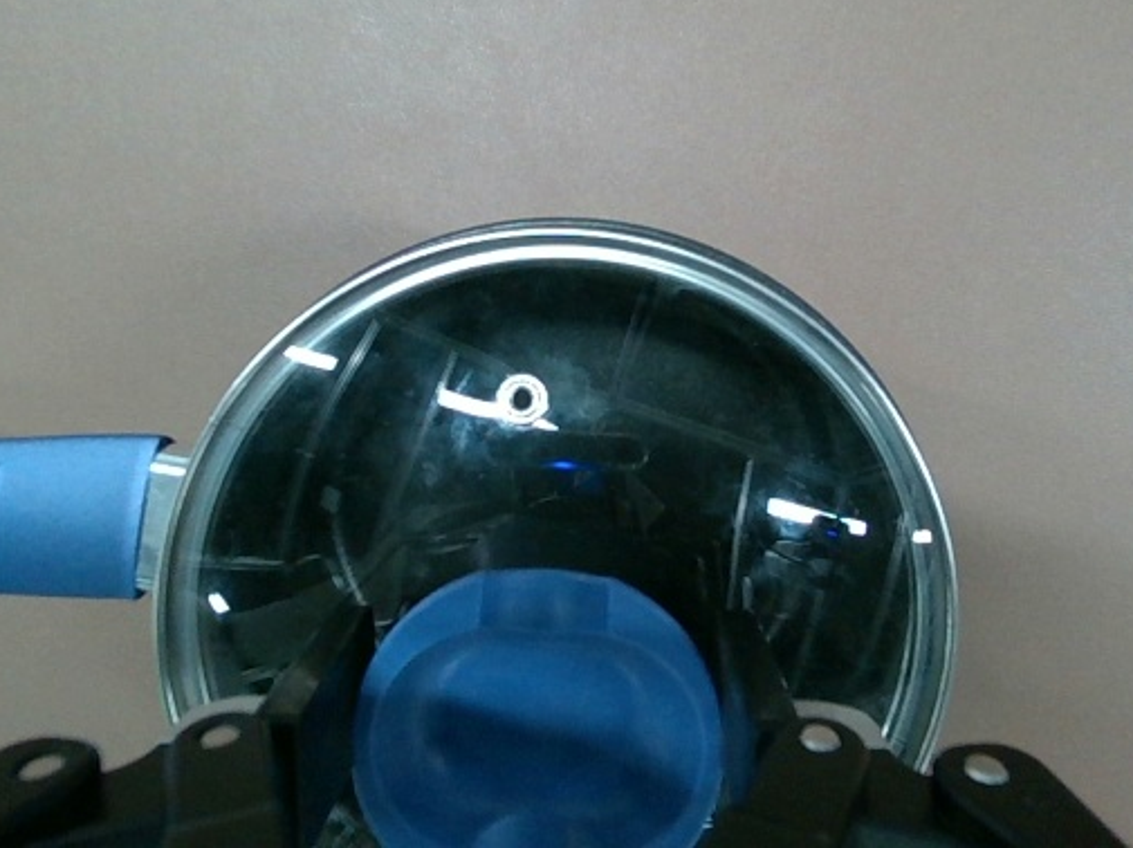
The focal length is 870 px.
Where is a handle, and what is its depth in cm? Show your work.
Position in the image: (39, 512)
Opposite edges: (20, 440), (20, 593)
Apparent size = 593 - 440 = 153 px
Real size ≈ 3.4 cm
Distance from the camera = focal length * real size / apparent size = 870 * 3.4 / 153 = 19.3 cm
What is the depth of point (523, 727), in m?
0.138
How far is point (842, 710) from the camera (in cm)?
12.7
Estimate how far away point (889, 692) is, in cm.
18.9
